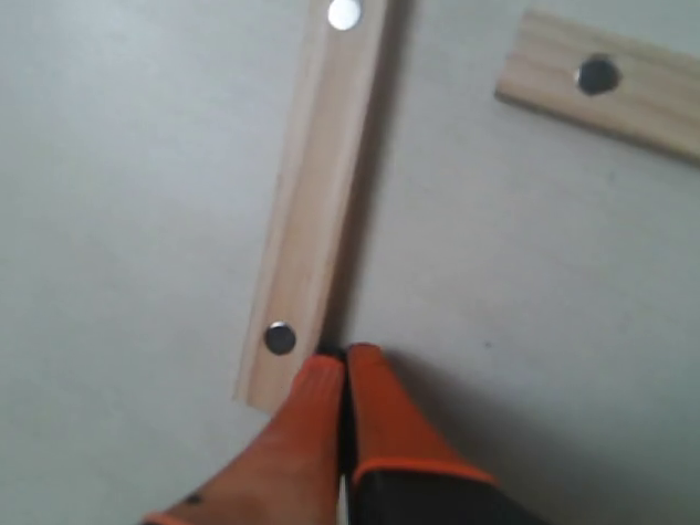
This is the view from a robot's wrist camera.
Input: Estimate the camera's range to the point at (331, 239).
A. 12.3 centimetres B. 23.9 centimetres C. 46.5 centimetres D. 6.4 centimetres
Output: A.
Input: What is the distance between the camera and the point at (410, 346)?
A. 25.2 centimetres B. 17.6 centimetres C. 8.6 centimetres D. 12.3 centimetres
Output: D.
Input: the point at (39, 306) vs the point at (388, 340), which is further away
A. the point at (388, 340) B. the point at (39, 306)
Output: B.
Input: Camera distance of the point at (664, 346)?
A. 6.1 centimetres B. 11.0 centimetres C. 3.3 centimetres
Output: B.
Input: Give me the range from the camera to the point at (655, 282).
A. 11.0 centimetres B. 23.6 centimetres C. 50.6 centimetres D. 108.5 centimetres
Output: A.
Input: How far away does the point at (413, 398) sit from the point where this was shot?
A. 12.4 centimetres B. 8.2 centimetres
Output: A.
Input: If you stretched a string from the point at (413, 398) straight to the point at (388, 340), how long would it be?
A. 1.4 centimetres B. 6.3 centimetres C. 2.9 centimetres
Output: A.
